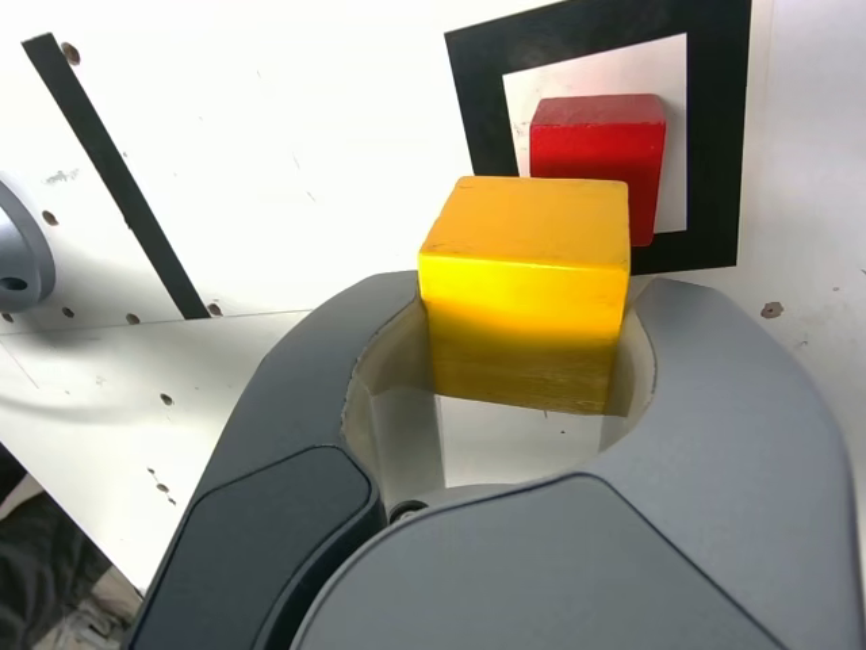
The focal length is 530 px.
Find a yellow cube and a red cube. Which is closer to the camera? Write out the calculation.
Yellow cube: at (524, 260), depth ~ 9.6 cm
Red cube: at (605, 136), depth ~ 15.7 cm
Depths: 9.6 < 15.7
Closer: yellow cube
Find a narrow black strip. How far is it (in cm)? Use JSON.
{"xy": [43, 50], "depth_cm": 23.4}
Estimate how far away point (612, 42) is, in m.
0.178
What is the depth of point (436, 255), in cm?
10.1
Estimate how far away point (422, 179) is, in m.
0.223
